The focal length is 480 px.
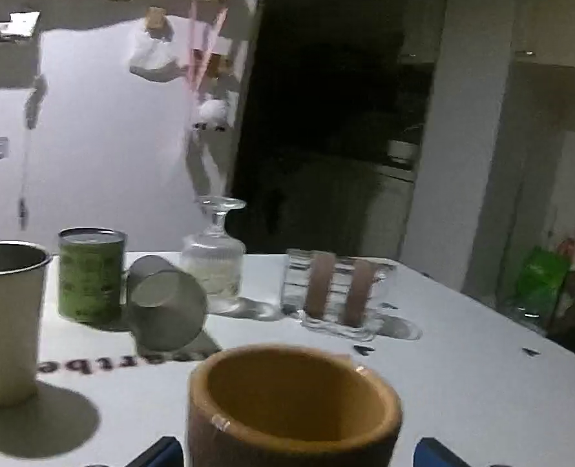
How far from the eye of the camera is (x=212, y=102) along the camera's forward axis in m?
1.336

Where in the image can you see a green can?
(92, 283)

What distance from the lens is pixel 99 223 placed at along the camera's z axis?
4.203 ft

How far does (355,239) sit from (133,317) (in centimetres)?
225.0

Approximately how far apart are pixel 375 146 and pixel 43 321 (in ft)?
7.608

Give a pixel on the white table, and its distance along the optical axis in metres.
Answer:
(462, 373), 0.480 metres

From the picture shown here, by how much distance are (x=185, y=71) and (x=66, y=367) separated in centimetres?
109.2

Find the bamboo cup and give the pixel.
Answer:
(294, 444)

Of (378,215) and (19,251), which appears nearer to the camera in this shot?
(19,251)

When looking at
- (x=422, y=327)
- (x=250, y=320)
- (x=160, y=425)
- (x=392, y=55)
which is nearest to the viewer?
(x=160, y=425)

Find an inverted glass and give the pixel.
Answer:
(214, 263)

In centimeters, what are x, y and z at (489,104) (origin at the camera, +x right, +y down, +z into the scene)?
(83.4, -57.6, 186.3)

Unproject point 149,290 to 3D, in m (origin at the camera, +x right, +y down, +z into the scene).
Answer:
(-0.122, 0.048, 0.413)

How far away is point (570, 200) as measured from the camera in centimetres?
193.2

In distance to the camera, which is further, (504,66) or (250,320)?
(504,66)

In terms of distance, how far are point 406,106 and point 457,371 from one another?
2.092 m

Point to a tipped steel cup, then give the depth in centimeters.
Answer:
(165, 309), 42.1 centimeters

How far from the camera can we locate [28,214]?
3.851 ft

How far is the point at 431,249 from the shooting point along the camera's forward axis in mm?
2134

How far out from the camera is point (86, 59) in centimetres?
115.5

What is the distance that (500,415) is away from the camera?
394 millimetres

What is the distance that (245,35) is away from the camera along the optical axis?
134.7 cm
